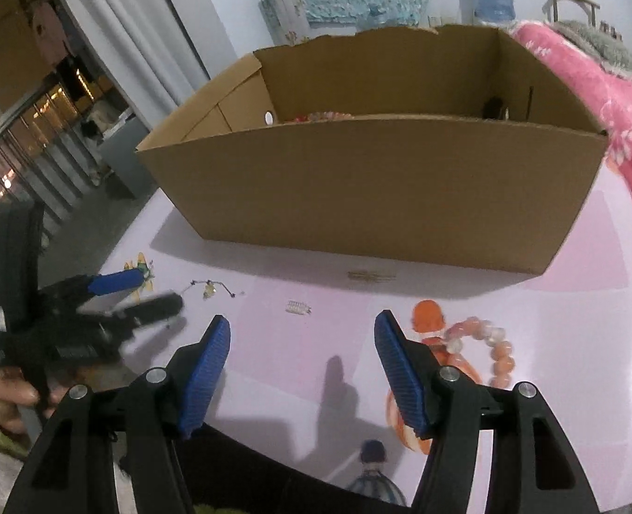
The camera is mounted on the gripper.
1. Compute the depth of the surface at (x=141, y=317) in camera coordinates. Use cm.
Approximately 15.5 cm.
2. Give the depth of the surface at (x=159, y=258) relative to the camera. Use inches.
Approximately 10.5 in.
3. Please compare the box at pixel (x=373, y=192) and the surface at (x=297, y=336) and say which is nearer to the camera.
The box at pixel (x=373, y=192).
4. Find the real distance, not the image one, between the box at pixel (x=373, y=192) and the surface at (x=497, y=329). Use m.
Approximately 0.109 m.
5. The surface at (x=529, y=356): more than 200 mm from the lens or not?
Nope.
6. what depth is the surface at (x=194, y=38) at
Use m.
Approximately 1.284 m.
